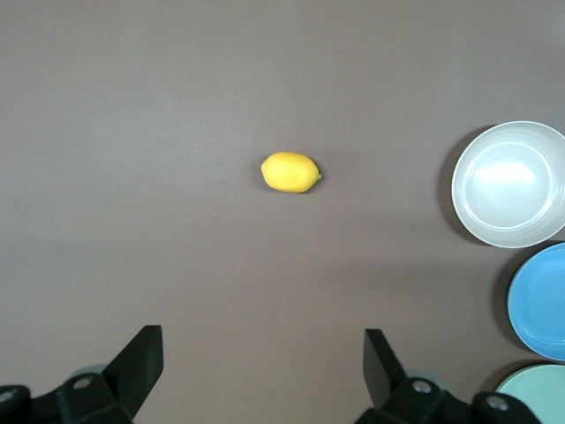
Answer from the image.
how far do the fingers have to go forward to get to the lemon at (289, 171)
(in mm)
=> 358
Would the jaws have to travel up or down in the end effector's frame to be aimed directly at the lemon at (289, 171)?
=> up
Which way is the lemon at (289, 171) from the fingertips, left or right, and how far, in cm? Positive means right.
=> +1.5
